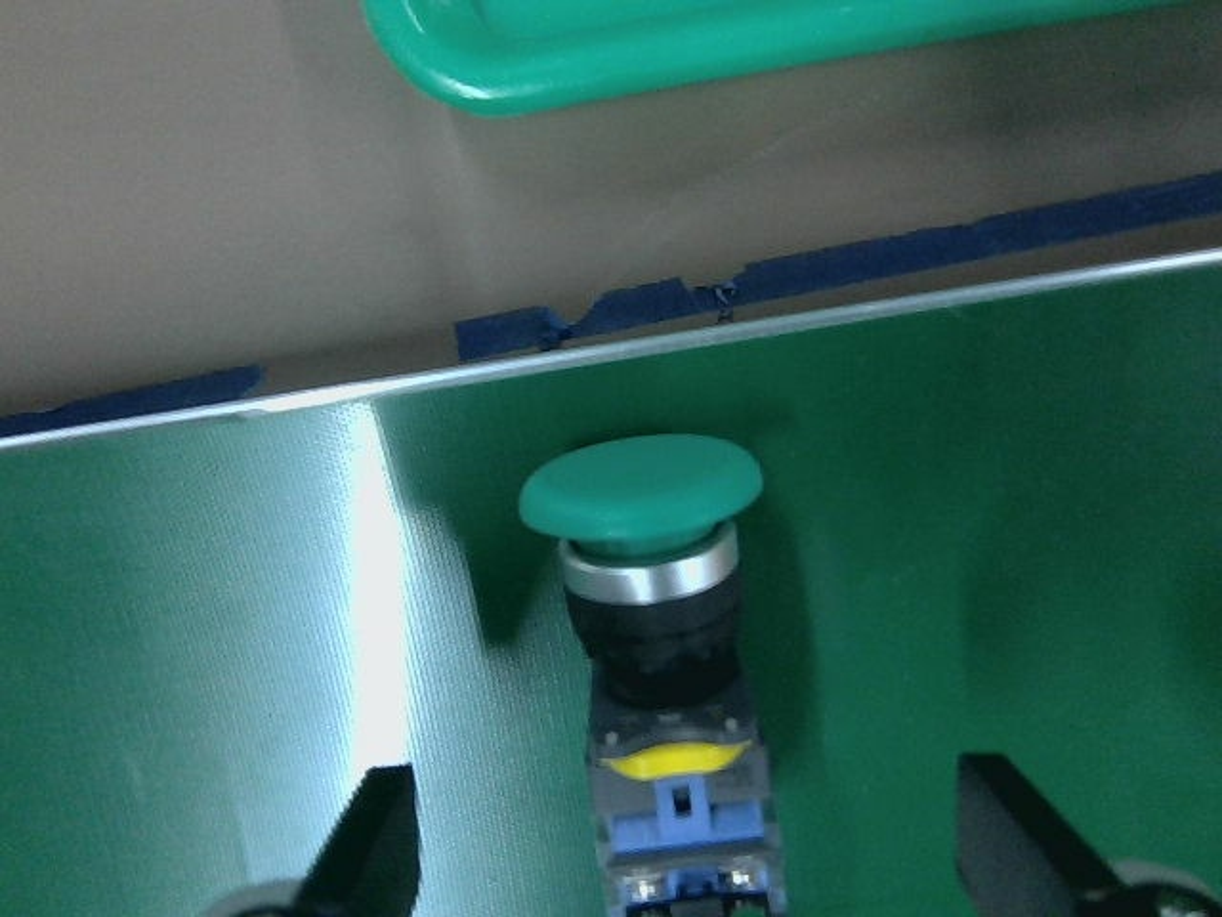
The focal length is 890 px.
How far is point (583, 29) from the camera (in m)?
0.207
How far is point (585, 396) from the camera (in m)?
0.161
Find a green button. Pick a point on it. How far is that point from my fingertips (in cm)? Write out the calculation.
Where the fingertips would meet: at (680, 778), depth ≈ 16.0 cm
Green button: at (642, 495), depth ≈ 14.9 cm
Forward = object depth - fingertip depth = 14.9 - 16.0 = -1.1 cm
Right of the fingertips ≈ -0.7 cm
Down from the fingertips ≈ -5.1 cm
Straight-line distance = √(forward² + right² + down²) = √((-1.1)² + (-0.7)² + (-5.1)²) = 5.3 cm
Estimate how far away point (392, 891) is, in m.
0.129
